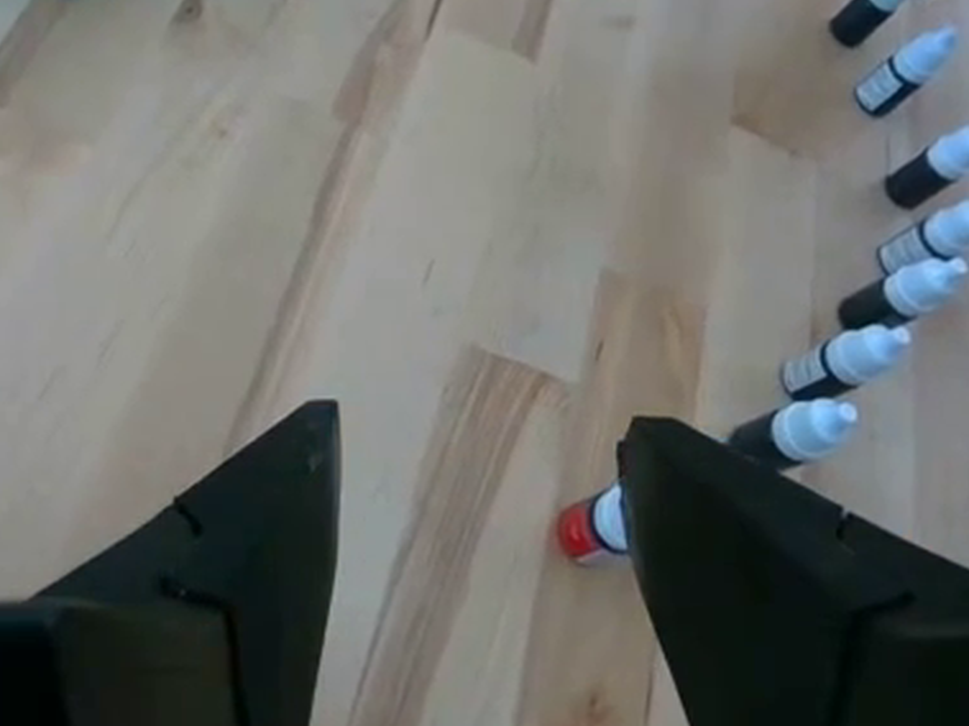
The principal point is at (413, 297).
1. What is the camera-relative position of the small white-capped bottle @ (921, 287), in inches, with the axes x right, y down, z forward?
[7.0, -0.1, 11.3]
